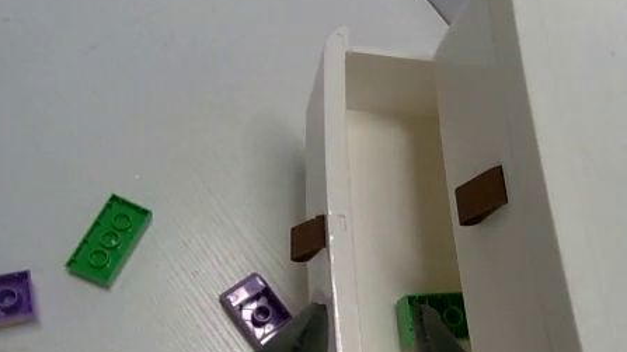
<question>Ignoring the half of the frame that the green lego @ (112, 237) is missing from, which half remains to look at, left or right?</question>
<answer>left</answer>
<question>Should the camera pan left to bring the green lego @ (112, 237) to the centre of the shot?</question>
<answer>yes</answer>
